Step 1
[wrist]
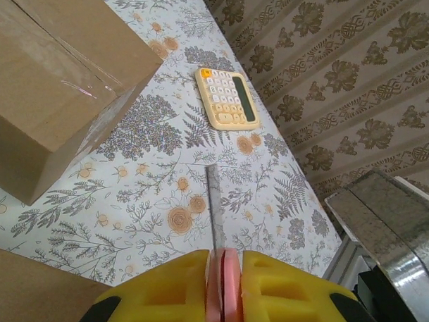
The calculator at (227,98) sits 52.8 centimeters from the camera.
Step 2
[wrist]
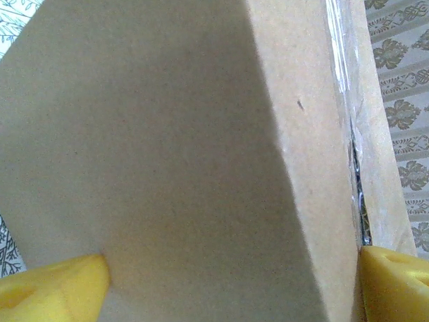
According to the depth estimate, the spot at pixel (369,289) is 7.9 centimeters from the camera.
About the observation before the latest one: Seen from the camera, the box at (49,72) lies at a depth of 18.8 centimeters.
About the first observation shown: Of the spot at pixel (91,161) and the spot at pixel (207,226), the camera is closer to the spot at pixel (91,161).
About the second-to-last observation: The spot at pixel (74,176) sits 33.2 centimeters from the camera.
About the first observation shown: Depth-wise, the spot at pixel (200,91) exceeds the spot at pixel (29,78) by 33.0 centimeters.
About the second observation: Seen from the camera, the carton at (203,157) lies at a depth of 5.7 centimeters.
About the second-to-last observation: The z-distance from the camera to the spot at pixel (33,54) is 18.6 centimeters.
